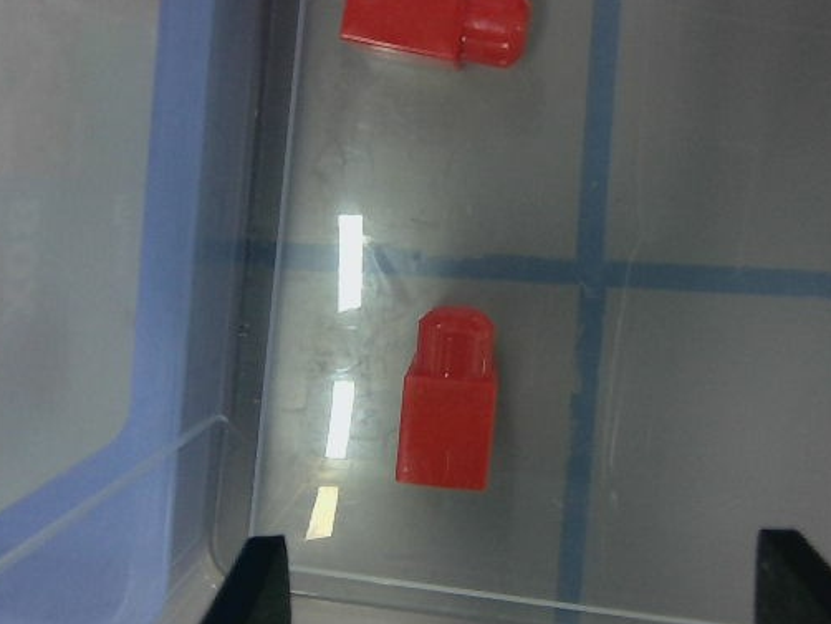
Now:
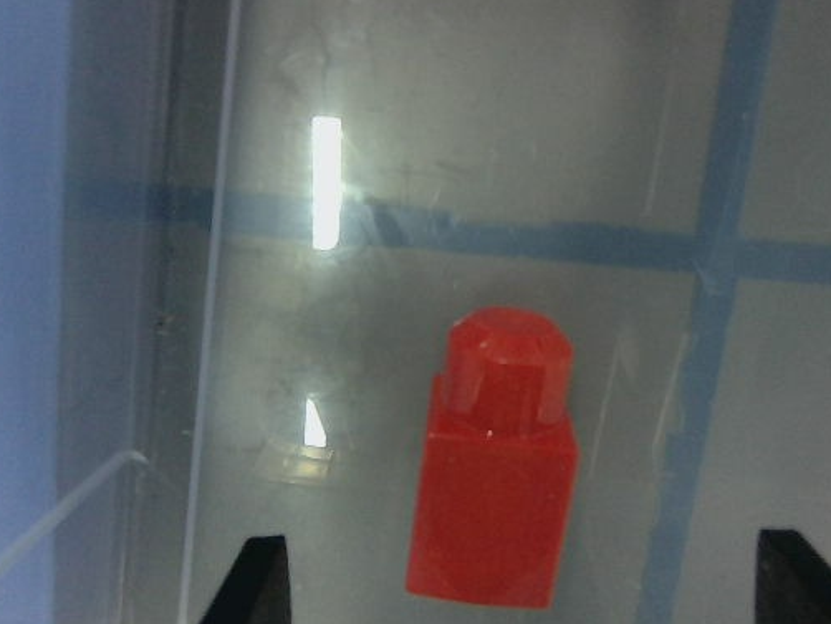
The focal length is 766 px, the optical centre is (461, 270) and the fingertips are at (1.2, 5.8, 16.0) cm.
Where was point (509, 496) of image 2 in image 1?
[456, 415]
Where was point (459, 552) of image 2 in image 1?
[427, 452]
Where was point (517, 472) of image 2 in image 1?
[461, 400]
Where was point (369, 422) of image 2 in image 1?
[374, 387]
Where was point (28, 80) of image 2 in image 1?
[177, 178]
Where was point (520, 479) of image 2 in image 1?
[463, 404]
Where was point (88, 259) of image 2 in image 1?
[202, 284]
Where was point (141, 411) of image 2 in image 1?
[227, 387]
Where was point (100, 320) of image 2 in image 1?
[206, 323]
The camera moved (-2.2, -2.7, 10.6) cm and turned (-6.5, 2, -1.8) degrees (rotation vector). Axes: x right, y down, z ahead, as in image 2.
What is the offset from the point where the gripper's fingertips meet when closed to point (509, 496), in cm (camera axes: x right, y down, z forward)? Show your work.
Match in image 1: (456, 415)
Lens distortion: small
Without the rotation = (456, 415) rotated by (6.5, -2, 1.8) degrees = (426, 326)
Parallax in y = 326 - 496 = -170 px
Pixels from centre = 326 - 270 = 56 px
Depth = (focal length * move down - pixels from centre * move ahead) / parallax = (766 * (-2.7) - 56 * 10.6) / (-170) = (-2068.2 - 593.6) / (-170) = -2661.8 / (-170) = 15.7 cm
Right of the camera = (x - centre x) * depth / focal length = (509 - 461) * 15.7 / 766 = 1.0 cm
Down from the camera = (y - centre y) * depth / focal length = (496 - 270) * 15.7 / 766 = 4.6 cm
From the fingertips = (right, down, depth) - fingertips = (1.0, 4.6, 15.7) - (1.2, 5.8, 16.0) = (-0.2, -1.2, -0.3) cm
Between the fingers? maybe
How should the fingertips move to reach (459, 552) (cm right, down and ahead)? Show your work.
Match in image 1: (427, 452)
Lens distortion: small
Without the rotation = (427, 452) rotated by (6.5, -2, 1.8) degrees = (397, 361)
Parallax in y = 361 - 552 = -191 px
Pixels from centre = 361 - 270 = 91 px
Depth = (focal length * move down - pixels from centre * move ahead) / parallax = (766 * (-2.7) - 91 * 10.6) / (-191) = (-2068.2 - 964.6) / (-191) = -3032.8 / (-191) = 15.9 cm
Right of the camera = (x - centre x) * depth / focal length = (459 - 461) * 15.9 / 766 = 0.0 cm
Down from the camera = (y - centre y) * depth / focal length = (552 - 270) * 15.9 / 766 = 5.9 cm
From the fingertips = (right, down, depth) - fingertips = (0.0, 5.9, 15.9) - (1.2, 5.8, 16.0) = (-1.2, 0.1, -0.1) cm
Between the fingers? yes
